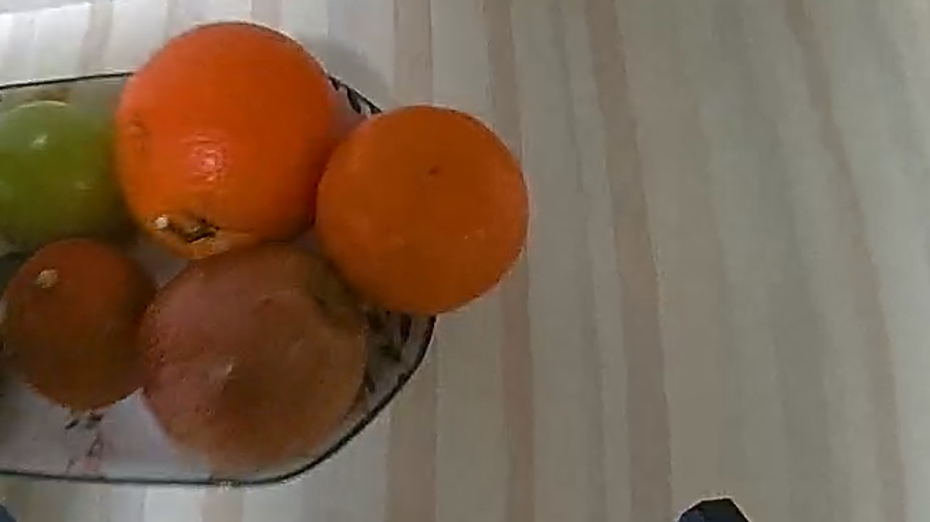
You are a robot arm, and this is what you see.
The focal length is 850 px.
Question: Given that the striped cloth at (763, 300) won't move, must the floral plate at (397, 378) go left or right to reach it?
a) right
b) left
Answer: a

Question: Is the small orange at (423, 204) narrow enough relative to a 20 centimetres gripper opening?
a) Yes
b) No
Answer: a

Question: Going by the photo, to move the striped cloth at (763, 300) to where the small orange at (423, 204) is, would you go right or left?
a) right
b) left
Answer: b

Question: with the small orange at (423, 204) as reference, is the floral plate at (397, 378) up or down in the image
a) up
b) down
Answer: b

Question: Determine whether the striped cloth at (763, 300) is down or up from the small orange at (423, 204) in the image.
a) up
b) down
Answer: b

